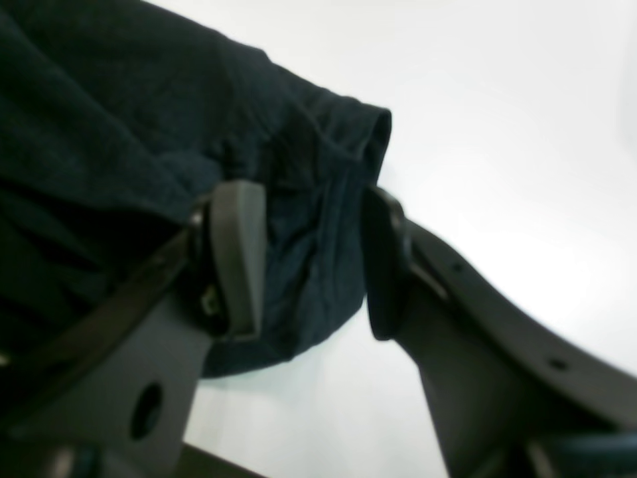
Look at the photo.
(1) Point (x=555, y=239) — depth (m)? Just the number.
Solution: 0.208
(2) Please report the distance between the lens and point (x=294, y=283). (in m) Just the number.
Solution: 0.153
(3) Estimate the true distance between point (x=555, y=239) and point (x=420, y=417). (in m) Just the number.
Solution: 0.125
(4) Straight-line distance, point (x=547, y=298) to point (x=531, y=64) (m)? Just the number.
Solution: 0.142
(5) please estimate depth for point (x=452, y=211)
(in m) Just the number.
Solution: 0.199
(6) How much more distant than point (x=203, y=107) is point (x=531, y=64) (m)? Just the number.
Solution: 0.072
(7) How much distance separates the camera from point (x=420, y=417) (m)? Just the number.
Solution: 0.176
